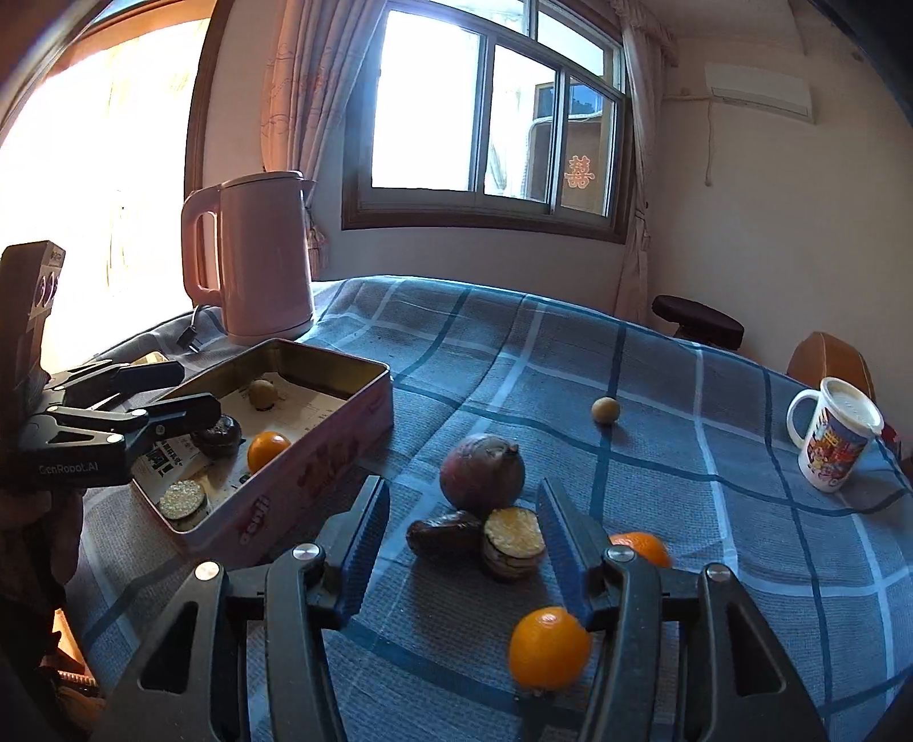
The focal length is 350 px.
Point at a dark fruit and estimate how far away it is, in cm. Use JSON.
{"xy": [483, 472], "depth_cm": 18.8}
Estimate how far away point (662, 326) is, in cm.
211.8
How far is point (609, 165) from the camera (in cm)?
176.1
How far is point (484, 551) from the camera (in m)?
0.165
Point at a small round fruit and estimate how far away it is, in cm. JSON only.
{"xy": [549, 648], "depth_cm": 10.9}
